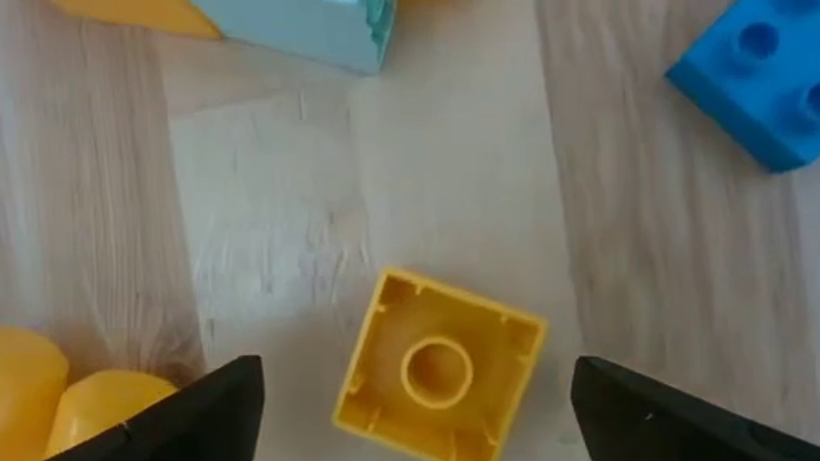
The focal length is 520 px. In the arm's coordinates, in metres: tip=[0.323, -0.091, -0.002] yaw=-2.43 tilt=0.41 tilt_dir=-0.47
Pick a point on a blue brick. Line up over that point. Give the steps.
Blue brick: at (788, 80)
Where the gripper would land: (425, 383)
Error right in the image ≈ 0.071 m
Error up in the image ≈ 0.059 m
Image right, in the arm's axes = (cos(yaw), sin(yaw)) = (cos(-2.43), sin(-2.43)) = (-0.757, -0.653)
Image up, in the arm's axes = (-sin(yaw), cos(yaw)) = (0.653, -0.757)
Move = error right × image right + error up × image up = 0.071 × (-0.757, -0.653) + 0.059 × (0.653, -0.757) = (-0.015, -0.091) m
Goal = tip + move = (0.323, -0.091) + (-0.015, -0.091) = (0.308, -0.182) m
Length of the move = √((-0.015)² + (-0.091)²) = 0.092 m
Lined up before moving (within 0.02 m)? 0.092 ≥ 0.02, so no
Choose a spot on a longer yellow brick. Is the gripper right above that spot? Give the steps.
Longer yellow brick: at (0, 392)
Where the gripper would land: (425, 383)
Error right in the image ≈ -0.086 m
Error up in the image ≈ -0.001 m
Image right, in the arm's axes = (cos(yaw), sin(yaw)) = (cos(-2.43), sin(-2.43)) = (-0.757, -0.653)
Image up, in the arm's axes = (-sin(yaw), cos(yaw)) = (0.653, -0.757)
Move = error right × image right + error up × image up = -0.086 × (-0.757, -0.653) + (-0.001) × (0.653, -0.757) = (0.064, 0.057) m
Goal = tip + move = (0.323, -0.091) + (0.064, 0.057) = (0.387, -0.034) m
Length of the move = √(0.064² + 0.057²) = 0.086 m
Lined up (within 0.02 m)? 0.086 ≥ 0.02, so no
